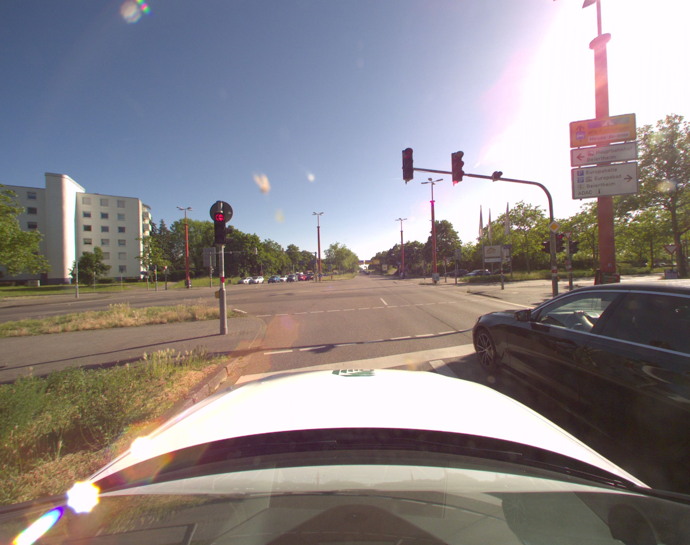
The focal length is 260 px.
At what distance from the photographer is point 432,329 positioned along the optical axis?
22.4 feet

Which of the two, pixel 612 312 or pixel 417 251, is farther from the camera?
pixel 417 251

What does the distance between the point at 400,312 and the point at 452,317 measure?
1975 millimetres

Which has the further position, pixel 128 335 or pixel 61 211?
pixel 61 211

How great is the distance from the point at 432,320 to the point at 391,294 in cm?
959

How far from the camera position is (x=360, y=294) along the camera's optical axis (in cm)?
1797

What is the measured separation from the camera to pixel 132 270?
5632cm

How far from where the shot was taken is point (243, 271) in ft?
223

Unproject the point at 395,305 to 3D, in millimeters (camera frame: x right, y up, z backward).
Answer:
(2118, -1593, -12050)

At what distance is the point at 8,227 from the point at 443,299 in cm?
5642

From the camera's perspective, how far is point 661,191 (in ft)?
68.9

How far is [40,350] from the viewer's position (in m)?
5.86

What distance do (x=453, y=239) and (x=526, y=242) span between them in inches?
997

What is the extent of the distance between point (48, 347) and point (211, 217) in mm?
4702

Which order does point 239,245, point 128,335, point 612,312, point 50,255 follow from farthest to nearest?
point 239,245
point 50,255
point 128,335
point 612,312

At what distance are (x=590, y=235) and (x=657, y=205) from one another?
21.5 metres

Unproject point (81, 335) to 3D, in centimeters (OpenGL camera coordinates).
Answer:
(-761, -181, -733)

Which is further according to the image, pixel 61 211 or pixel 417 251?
pixel 417 251

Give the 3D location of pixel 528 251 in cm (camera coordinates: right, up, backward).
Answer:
(2573, 274, -3711)

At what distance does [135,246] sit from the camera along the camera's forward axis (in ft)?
186

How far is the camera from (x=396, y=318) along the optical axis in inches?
338

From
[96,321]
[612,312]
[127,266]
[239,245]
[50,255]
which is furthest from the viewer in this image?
[239,245]

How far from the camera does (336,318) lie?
9.02 meters
